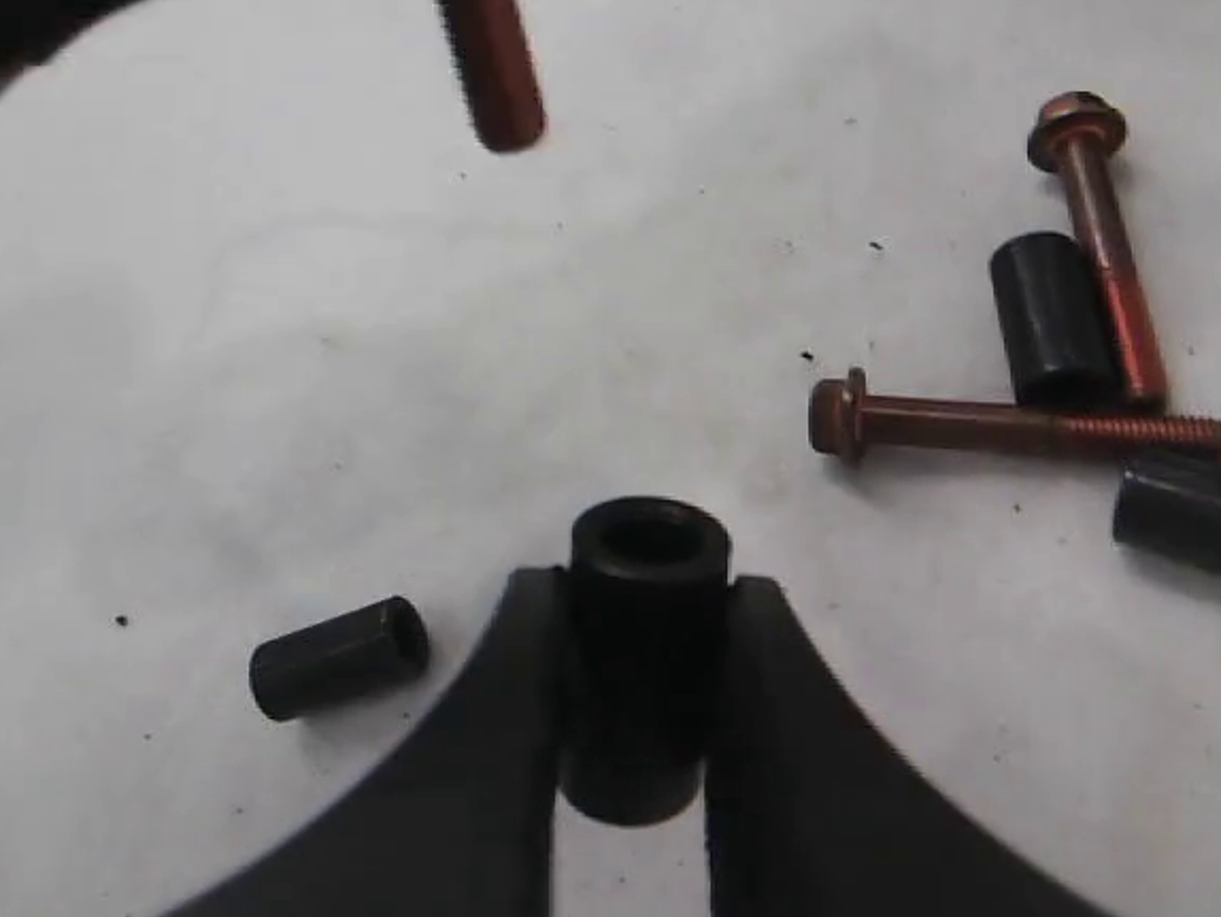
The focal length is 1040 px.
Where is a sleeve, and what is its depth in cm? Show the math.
Pixel: (647, 662)
Endpoints: (644, 824), (651, 497)
Span in the image = sqrt((651 - 644)**2 + (824 - 497)**2) = 327 px
Real span ~ 3.6 cm
Depth = focal length * real span / span in the image = 1040 * 3.6 / 327 = 11.4 cm
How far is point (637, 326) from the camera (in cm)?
26.4
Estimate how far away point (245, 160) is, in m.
0.374
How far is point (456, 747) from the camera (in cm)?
8.0
